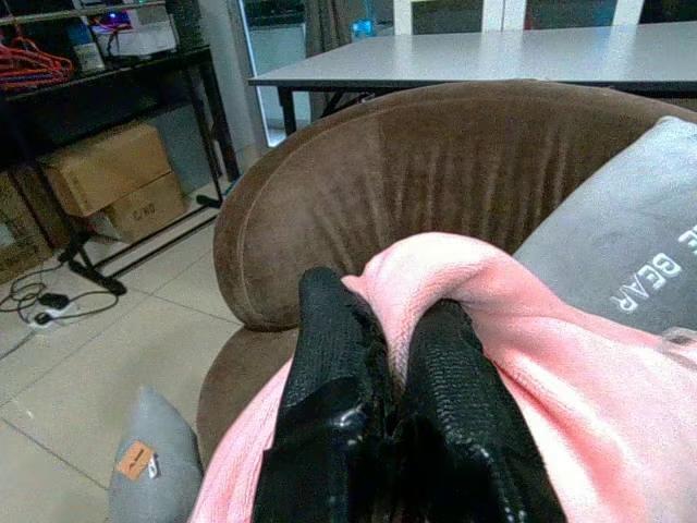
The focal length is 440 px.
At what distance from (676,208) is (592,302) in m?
0.119

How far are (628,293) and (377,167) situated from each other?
47.0 centimetres

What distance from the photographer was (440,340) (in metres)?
0.069

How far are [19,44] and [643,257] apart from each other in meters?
1.733

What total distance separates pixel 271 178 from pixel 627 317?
563 millimetres

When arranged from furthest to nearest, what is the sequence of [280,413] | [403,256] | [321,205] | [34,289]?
[34,289]
[321,205]
[403,256]
[280,413]

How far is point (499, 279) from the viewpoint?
3.70 inches

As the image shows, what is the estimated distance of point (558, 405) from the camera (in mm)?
100

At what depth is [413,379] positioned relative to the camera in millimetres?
66

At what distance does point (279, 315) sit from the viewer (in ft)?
2.619

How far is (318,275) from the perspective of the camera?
87 mm

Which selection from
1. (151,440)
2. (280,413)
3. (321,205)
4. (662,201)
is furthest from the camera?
(321,205)

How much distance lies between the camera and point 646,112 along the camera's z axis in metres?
0.653

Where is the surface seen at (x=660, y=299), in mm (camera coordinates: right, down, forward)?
(301, 39, 430)

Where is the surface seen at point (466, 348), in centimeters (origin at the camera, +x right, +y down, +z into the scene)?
(1.8, 1.4, 6.9)

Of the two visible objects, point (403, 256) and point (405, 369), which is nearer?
point (405, 369)

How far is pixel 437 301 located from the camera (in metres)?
0.083

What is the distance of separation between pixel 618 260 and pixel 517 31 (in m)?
1.077

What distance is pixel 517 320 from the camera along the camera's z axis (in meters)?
0.101

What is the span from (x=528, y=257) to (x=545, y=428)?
1.662 ft

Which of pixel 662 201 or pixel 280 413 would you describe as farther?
pixel 662 201

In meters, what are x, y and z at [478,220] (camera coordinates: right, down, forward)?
(0.219, -0.065, 0.758)

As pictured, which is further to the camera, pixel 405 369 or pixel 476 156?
pixel 476 156
